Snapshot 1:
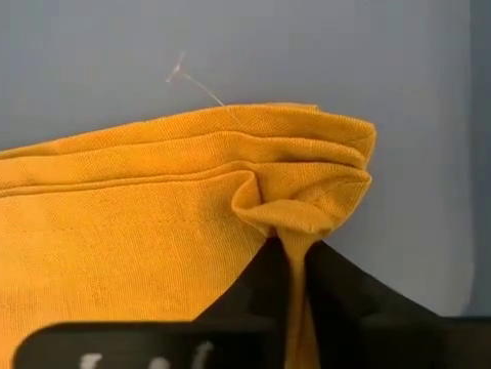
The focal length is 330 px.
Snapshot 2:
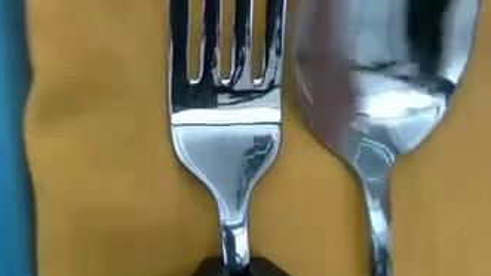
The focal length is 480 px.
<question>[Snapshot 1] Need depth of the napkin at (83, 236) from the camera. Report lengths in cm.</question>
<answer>The depth is 11.4 centimeters.</answer>
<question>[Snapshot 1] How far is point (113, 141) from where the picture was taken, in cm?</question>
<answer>Around 11.1 centimeters.</answer>
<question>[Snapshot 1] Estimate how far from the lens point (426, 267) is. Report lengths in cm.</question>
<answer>I'd say 11.3 centimeters.</answer>
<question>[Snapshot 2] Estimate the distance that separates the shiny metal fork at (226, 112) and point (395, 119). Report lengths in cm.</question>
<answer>approx 4.1 centimeters</answer>
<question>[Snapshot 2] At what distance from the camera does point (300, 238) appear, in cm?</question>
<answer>11.1 centimeters or so.</answer>
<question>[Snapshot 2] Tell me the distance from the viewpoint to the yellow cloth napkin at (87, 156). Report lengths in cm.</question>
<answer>Around 10.3 centimeters.</answer>
